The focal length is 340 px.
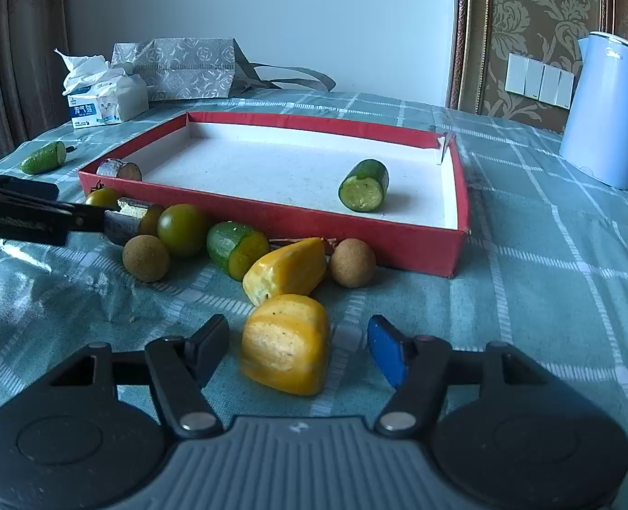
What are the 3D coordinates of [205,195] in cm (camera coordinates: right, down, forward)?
(-7.1, -3.8, 21.2)

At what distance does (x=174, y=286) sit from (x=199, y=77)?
20.34 inches

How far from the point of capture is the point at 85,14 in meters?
0.757

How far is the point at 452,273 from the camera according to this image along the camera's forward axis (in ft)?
0.663

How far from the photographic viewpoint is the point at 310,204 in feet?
0.888

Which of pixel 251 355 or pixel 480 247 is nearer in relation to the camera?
pixel 251 355

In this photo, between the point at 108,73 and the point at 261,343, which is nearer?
the point at 261,343

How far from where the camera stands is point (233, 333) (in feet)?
0.542

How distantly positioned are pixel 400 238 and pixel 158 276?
145mm

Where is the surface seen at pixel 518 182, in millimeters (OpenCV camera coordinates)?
(238, -81, 336)

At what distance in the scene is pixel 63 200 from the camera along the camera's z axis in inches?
10.65

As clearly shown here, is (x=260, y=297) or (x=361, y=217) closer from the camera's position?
(x=260, y=297)

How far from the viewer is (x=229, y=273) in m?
0.190

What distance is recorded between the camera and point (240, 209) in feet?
0.690

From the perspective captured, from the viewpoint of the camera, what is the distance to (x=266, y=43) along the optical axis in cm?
74.0

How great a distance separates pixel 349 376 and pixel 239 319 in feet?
0.211

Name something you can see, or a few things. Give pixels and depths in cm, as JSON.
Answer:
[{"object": "yellow fruit wedge", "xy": [285, 345], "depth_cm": 13.5}]

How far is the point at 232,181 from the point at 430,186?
182mm
